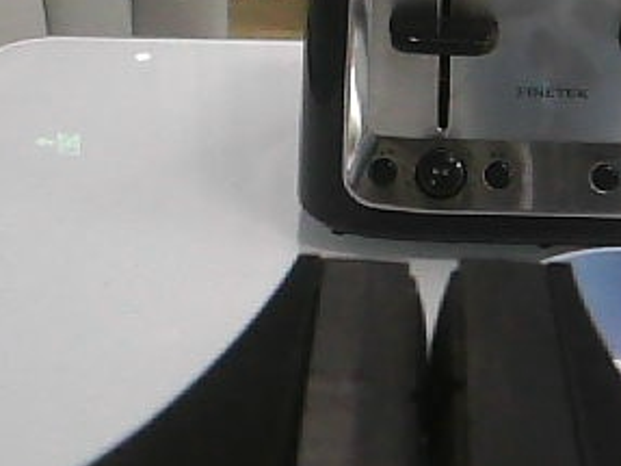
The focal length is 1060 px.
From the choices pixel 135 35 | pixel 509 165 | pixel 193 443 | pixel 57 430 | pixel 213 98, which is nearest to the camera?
pixel 193 443

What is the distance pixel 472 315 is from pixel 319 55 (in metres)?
0.443

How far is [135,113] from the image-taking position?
0.775 metres

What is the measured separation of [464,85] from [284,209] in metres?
0.147

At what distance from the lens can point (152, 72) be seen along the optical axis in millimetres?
859

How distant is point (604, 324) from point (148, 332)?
0.208 meters

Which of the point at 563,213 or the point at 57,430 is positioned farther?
the point at 563,213

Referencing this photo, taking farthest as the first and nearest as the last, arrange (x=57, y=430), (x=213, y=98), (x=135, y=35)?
(x=135, y=35) → (x=213, y=98) → (x=57, y=430)

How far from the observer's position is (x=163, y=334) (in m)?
0.509

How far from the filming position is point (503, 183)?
54.1 cm

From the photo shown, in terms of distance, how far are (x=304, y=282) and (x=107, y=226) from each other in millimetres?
514

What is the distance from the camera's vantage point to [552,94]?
0.523m

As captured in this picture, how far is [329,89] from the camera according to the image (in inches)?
21.16

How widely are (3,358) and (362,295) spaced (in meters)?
0.415

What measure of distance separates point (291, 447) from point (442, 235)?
48.1 cm

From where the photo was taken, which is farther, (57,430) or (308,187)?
(308,187)

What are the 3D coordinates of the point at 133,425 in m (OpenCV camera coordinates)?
(-0.069, 0.075, 0.449)

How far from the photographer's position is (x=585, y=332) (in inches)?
3.97

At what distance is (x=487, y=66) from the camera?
0.520 meters

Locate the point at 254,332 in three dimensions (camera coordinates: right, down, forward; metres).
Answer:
(-0.005, 0.009, 0.101)

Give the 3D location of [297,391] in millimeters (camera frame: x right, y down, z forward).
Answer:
(-1, 13, 92)

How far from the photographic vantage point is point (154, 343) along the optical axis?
1.653ft

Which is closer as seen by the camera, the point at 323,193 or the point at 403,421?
the point at 403,421
